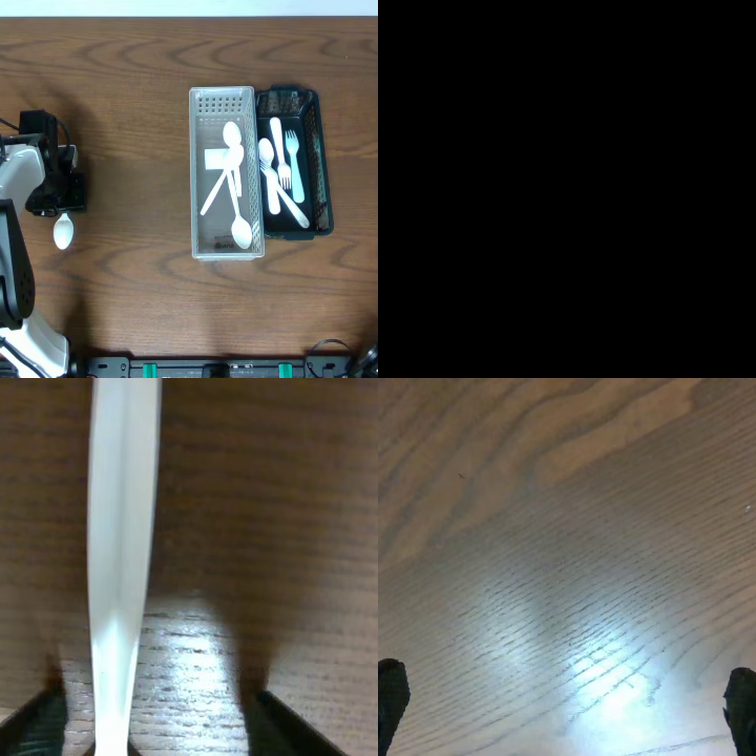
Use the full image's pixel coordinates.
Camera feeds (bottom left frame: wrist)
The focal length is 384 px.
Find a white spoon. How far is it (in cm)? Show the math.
Position in the image: (121, 540)
Opposite edges: (87, 573), (147, 575)
Span in the image = √((147 - 87)² + (575 - 573)²) = 60 px
True span ≈ 1.2 cm
Distance = focal length × true span / span in the image = 384 × 1.2 / 60 = 7.7 cm
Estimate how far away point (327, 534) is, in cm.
7.8
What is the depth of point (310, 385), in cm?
6.6
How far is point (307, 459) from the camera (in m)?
0.07
